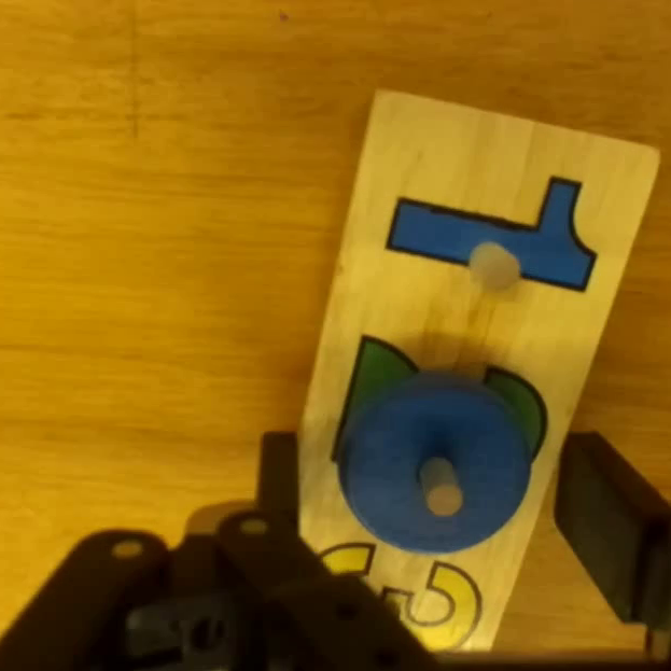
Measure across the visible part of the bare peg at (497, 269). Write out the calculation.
Physical size ~ 1.0 cm
Edges: (474, 247), (513, 285)
Apparent size = sqrt((513 - 474)**2 + (285 - 247)**2) = 54 px
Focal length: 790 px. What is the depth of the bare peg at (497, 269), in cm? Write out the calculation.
Depth = focal length * physical size / apparent size = 790 * 1.0 / 54 = 14.6 cm
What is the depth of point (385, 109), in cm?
14.5
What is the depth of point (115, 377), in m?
0.171
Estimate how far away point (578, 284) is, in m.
0.151
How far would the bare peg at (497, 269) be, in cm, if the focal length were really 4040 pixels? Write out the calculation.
Depth = focal length * physical size / apparent size = 4040 * 1.0 / 54 = 74.8 cm
